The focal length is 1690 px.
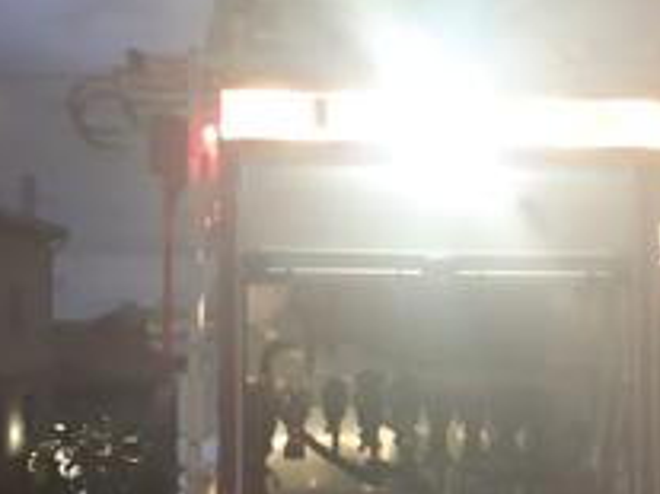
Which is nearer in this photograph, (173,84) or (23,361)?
(173,84)

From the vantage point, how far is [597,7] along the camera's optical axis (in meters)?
6.44

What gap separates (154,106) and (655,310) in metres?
1.93

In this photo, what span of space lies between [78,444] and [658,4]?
16.6 m

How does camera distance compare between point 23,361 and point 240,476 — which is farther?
point 23,361

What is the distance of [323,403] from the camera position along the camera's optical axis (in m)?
5.92

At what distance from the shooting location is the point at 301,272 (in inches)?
226

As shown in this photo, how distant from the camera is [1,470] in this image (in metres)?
33.8

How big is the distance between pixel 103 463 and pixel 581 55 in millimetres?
17455

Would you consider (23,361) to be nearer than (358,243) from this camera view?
No

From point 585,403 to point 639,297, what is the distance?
47cm

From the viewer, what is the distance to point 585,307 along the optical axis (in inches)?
225

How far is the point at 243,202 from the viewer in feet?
18.4

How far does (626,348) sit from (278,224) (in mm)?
1234

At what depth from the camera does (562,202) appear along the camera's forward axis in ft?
18.6

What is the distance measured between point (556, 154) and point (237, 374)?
4.15 ft

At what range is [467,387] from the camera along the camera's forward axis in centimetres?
590

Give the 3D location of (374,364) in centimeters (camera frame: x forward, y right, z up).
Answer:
(597, 16, -42)

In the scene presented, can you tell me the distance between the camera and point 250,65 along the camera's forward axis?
5.61 metres

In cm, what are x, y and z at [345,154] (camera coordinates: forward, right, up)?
(553, 5, 30)

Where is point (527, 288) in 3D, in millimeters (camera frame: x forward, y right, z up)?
(5786, 682, -142)
